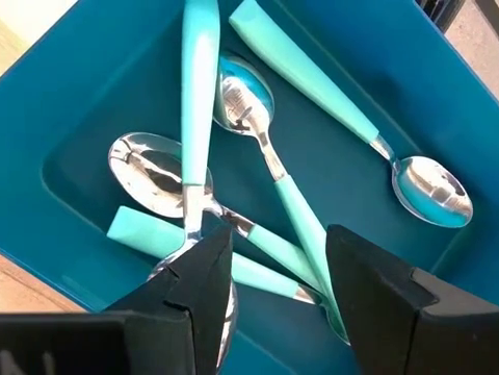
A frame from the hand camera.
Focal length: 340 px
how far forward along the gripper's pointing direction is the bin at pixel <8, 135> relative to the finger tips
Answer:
0.04 meters
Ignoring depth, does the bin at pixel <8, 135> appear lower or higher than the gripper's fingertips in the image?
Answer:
Higher
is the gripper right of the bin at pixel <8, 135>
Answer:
Yes
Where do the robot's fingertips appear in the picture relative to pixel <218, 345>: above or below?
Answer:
Above
